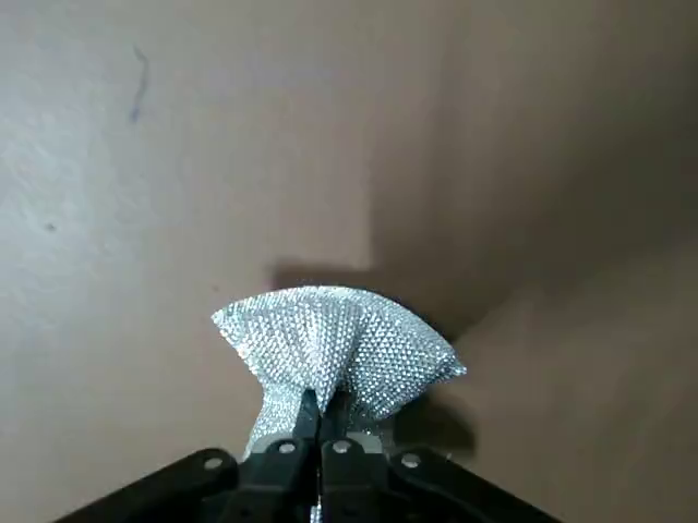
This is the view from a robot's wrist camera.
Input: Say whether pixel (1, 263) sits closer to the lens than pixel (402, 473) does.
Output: no
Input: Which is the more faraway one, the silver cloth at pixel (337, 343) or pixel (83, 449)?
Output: pixel (83, 449)
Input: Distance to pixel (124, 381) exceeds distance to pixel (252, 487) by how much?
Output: approximately 3.6 inches
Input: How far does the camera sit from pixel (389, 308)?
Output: approximately 5.7 inches
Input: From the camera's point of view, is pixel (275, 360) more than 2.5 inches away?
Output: yes
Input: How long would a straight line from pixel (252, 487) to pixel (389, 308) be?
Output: approximately 2.9 inches
